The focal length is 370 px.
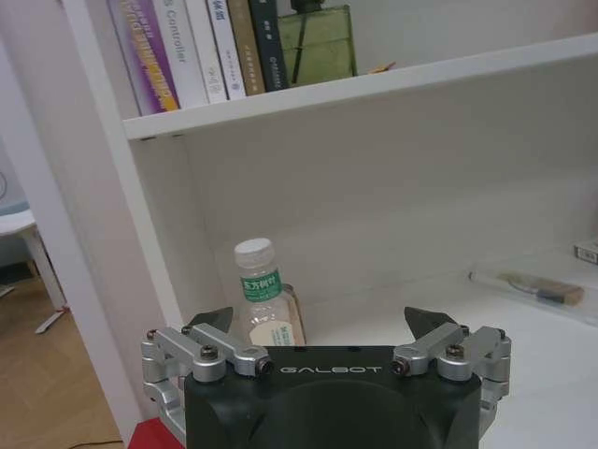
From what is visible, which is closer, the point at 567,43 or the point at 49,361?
the point at 567,43

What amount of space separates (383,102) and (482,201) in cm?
25.3

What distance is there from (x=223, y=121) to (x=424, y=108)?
379 mm

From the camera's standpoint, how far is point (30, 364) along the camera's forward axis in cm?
206.1

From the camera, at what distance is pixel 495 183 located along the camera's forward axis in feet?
2.09

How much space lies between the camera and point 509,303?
54.5cm

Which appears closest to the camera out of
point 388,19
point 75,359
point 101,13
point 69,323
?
point 101,13

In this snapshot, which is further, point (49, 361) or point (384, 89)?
point (49, 361)

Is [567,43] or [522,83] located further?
[522,83]

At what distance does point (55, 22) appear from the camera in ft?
1.68

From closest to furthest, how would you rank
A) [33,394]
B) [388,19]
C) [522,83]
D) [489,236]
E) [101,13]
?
[101,13], [388,19], [522,83], [489,236], [33,394]

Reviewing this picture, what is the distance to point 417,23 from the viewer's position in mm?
556

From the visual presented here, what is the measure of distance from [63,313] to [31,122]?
2.56 meters

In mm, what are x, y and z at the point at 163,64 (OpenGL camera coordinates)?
(-139, 171, -376)

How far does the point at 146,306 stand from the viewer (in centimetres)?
63.9

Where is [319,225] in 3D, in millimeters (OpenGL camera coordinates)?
(35, 6, -627)

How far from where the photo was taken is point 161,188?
16.14 inches

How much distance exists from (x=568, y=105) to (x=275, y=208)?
53.0 centimetres

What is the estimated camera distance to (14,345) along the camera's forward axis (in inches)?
90.92

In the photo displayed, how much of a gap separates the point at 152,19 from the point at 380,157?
0.38 metres

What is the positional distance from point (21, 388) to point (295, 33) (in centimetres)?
226.7

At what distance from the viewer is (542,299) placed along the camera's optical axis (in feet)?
1.72

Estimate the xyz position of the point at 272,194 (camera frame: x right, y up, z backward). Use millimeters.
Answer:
(-43, 59, -605)
